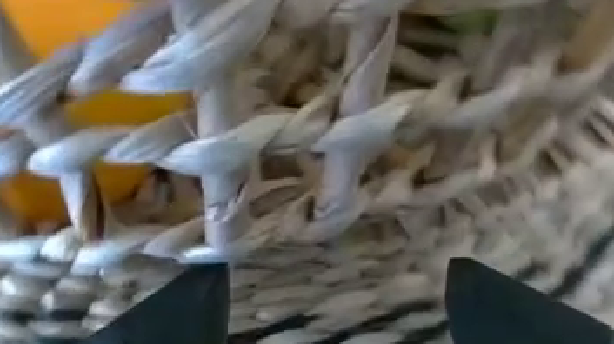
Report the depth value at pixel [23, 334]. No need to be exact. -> 13 cm
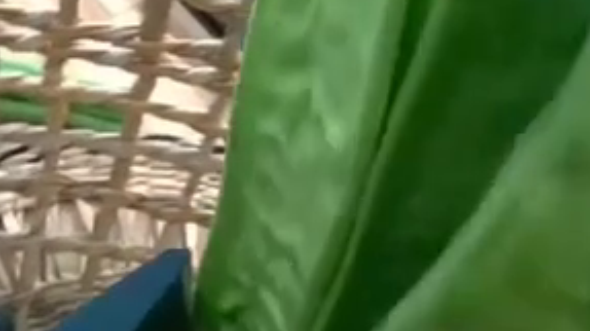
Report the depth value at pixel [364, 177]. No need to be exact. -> 8 cm
